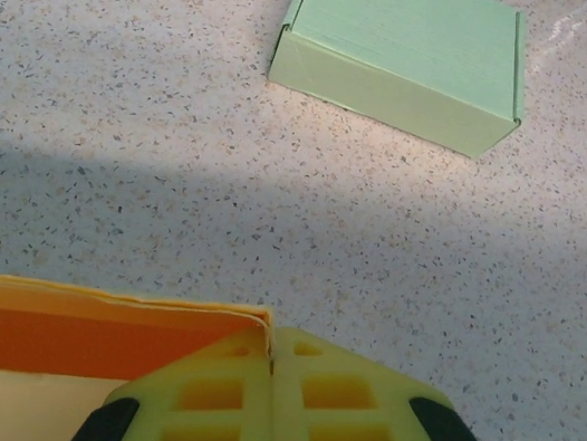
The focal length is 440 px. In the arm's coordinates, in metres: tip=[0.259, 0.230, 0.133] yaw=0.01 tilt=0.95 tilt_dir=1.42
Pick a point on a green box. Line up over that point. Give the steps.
Green box: at (398, 46)
Spot straight below the gripper: (214, 383)
Offset right in the image ≈ 0.096 m
Offset up in the image ≈ 0.181 m
Image right, in the arm's axes = (cos(yaw), sin(yaw)) = (cos(0.01), sin(0.01)) = (1.000, 0.010)
Image up, in the arm's axes = (-sin(yaw), cos(yaw)) = (-0.010, 1.000)
Move = offset right × image right + offset up × image up = 0.096 × (1.000, 0.010) + 0.181 × (-0.010, 1.000) = (0.094, 0.182) m
Goal = tip + move = (0.259, 0.230) + (0.094, 0.182) = (0.353, 0.412) m
Length of the move = √(0.094² + 0.182²) = 0.205 m
Lined up to begin with (within 0.02 m)? 0.205 ≥ 0.02, so no
